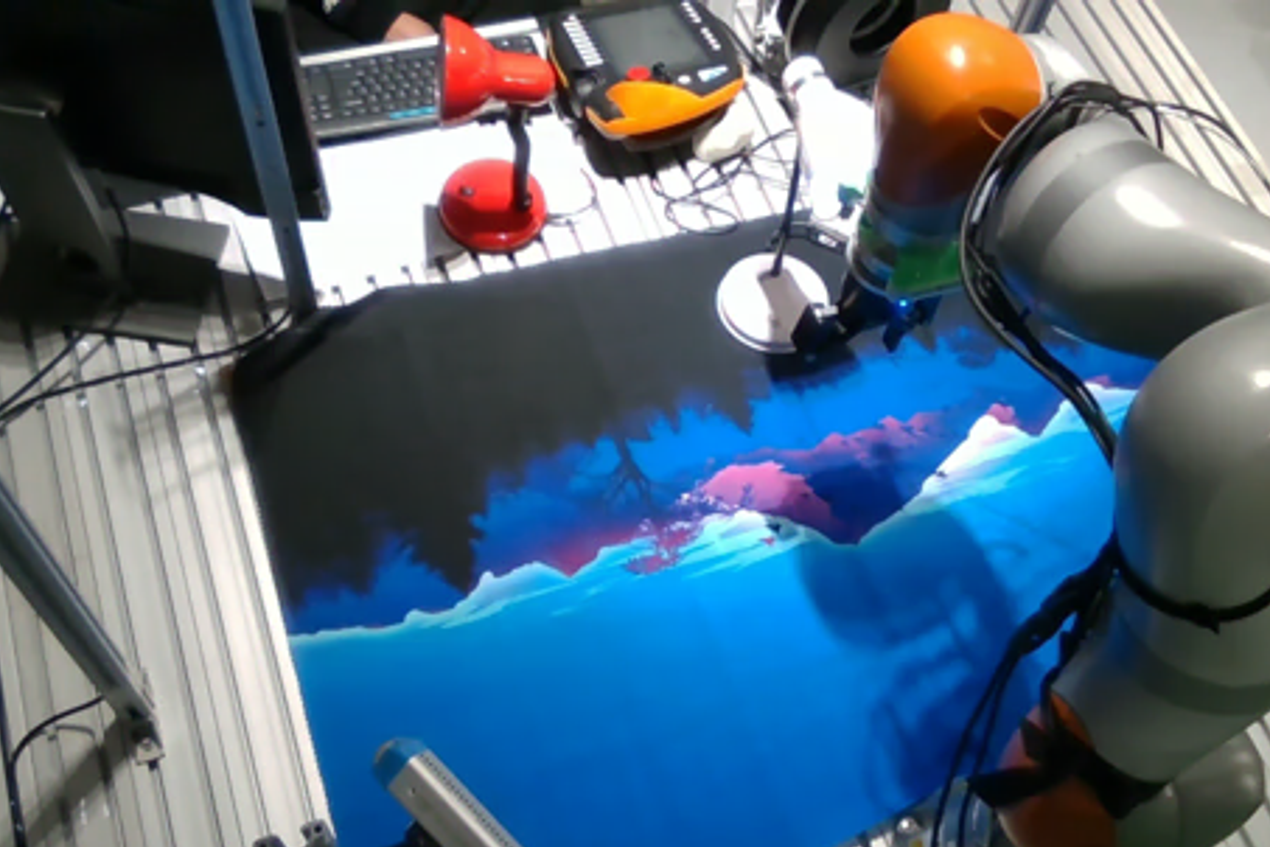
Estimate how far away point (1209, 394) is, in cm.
70.9
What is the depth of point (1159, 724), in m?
0.879
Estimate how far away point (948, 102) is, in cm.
94.9
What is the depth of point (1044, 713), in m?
0.956
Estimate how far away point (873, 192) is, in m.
1.090
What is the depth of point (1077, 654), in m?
0.939
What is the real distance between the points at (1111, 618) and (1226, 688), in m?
0.087
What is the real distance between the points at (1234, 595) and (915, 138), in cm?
42.6
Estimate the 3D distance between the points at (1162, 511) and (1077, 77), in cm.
42.4
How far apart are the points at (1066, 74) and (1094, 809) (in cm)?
56.4
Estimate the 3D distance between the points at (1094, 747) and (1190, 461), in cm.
28.2
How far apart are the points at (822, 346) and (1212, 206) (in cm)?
50.0
